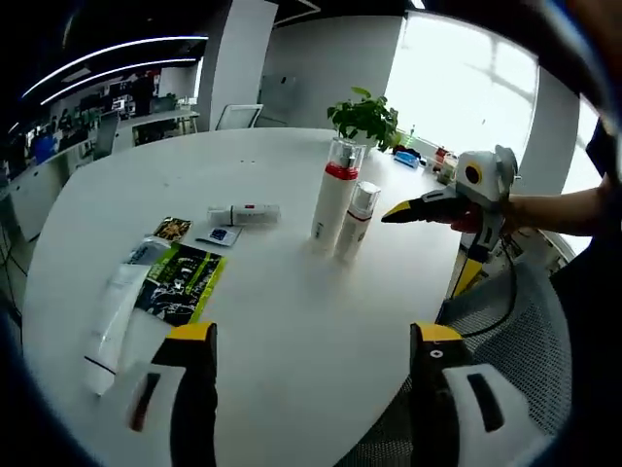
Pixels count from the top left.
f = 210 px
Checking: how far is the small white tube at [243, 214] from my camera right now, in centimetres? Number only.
31.3
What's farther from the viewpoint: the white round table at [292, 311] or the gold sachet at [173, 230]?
gold sachet
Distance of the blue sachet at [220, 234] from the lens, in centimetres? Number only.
29.4
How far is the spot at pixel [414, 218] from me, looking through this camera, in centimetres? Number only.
27.1
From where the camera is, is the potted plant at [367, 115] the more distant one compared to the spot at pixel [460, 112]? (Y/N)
N
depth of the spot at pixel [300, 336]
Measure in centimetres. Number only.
19.9
